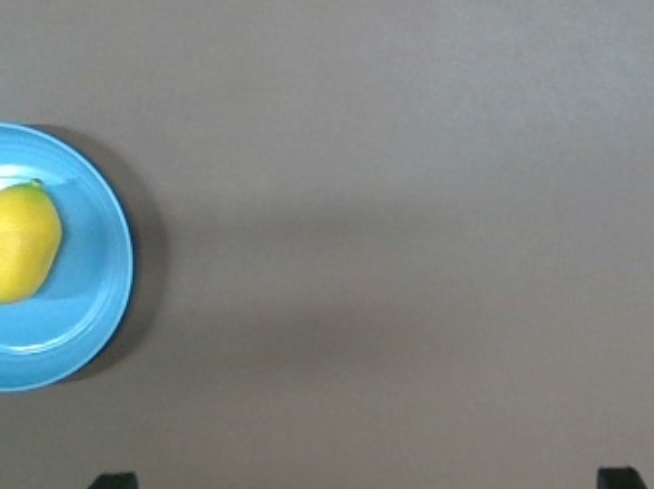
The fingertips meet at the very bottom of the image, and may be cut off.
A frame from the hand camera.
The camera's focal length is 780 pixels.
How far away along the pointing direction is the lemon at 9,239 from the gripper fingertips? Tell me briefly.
Estimated 0.358 metres.
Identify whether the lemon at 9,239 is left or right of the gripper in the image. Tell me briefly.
Left.
